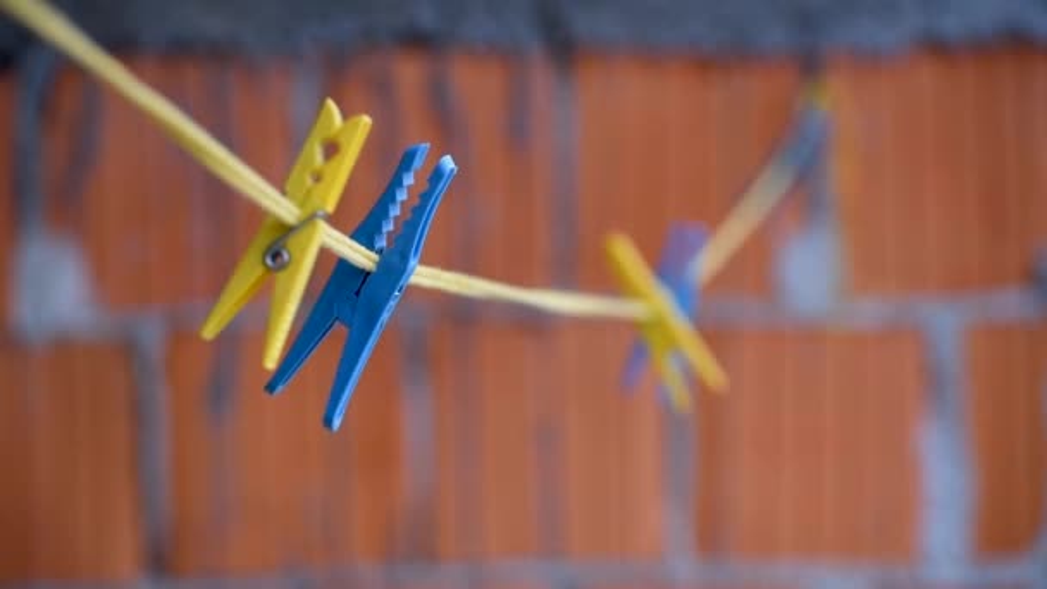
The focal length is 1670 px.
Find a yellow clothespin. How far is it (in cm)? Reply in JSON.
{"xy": [300, 236], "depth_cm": 41.7}
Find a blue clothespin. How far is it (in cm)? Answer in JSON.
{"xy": [369, 288], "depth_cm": 42.1}
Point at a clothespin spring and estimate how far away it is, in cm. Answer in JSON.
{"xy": [279, 245], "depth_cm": 42.1}
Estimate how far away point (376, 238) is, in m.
0.434
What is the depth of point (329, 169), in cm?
42.3
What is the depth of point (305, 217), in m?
0.421
